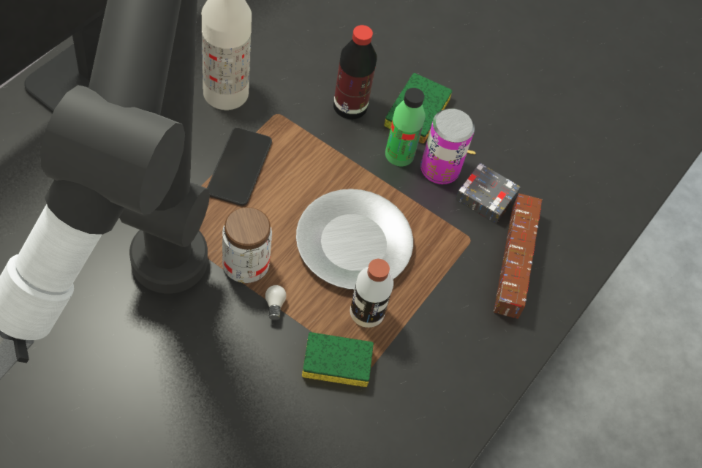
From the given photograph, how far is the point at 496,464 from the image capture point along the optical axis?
2.155 m

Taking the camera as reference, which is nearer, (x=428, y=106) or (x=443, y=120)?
(x=443, y=120)

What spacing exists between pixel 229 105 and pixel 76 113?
835 mm

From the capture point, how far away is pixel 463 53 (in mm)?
1824

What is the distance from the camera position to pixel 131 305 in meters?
1.490

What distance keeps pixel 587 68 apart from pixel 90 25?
2.848ft

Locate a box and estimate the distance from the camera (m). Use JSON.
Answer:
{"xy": [488, 193], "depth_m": 1.634}

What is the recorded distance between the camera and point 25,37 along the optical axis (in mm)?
1474

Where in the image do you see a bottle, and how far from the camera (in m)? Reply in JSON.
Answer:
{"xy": [406, 129], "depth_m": 1.594}

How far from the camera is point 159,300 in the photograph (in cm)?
150.0

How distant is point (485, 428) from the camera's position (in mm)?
1449

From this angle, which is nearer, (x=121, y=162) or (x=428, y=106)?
(x=121, y=162)

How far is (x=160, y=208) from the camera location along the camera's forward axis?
136.0 centimetres

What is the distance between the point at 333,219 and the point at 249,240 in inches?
7.89

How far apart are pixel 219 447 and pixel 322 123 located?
0.583 meters

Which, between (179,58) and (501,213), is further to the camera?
(501,213)

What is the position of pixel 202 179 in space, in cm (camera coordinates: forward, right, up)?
(162.0, -23.5, 8.6)

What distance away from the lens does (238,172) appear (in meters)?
1.624

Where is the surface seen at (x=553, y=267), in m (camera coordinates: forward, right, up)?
(1.606, 0.319, -0.052)
